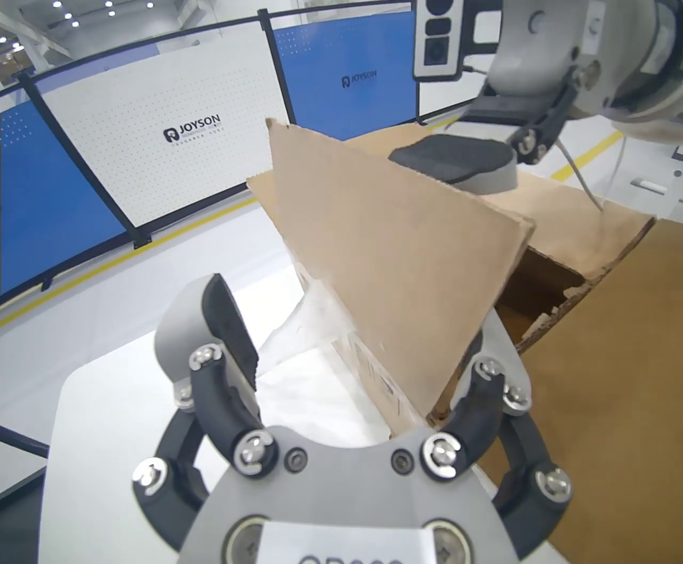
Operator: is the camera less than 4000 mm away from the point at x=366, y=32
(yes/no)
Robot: Yes
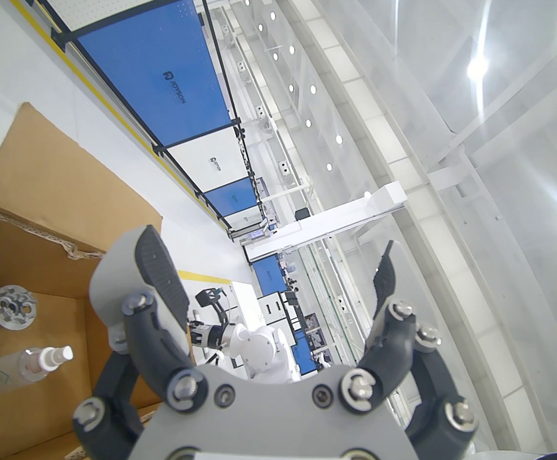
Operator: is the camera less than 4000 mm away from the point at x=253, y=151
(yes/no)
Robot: No
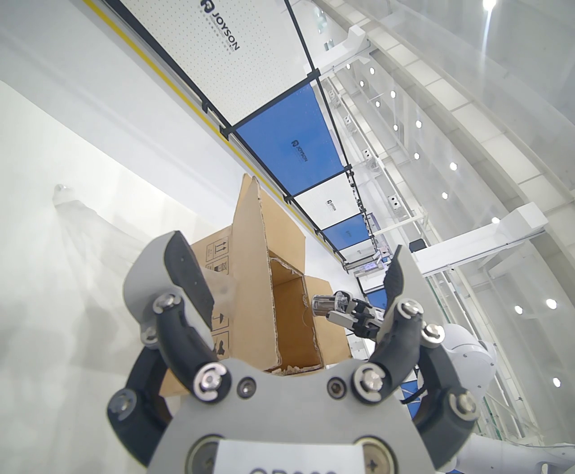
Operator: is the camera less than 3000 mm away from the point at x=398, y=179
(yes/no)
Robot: No
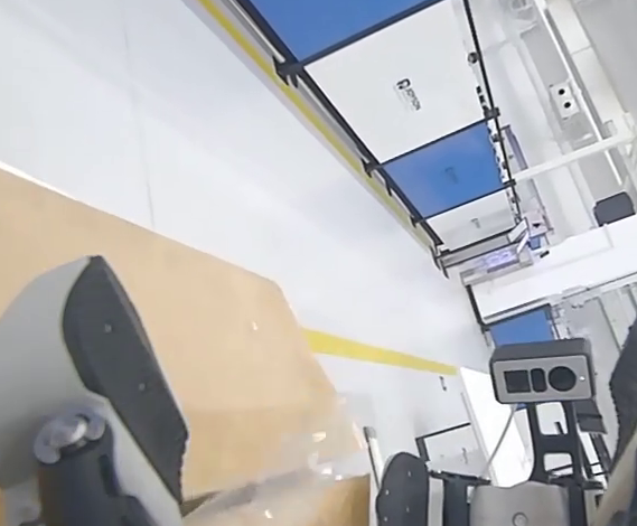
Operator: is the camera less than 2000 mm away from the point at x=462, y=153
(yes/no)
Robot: No
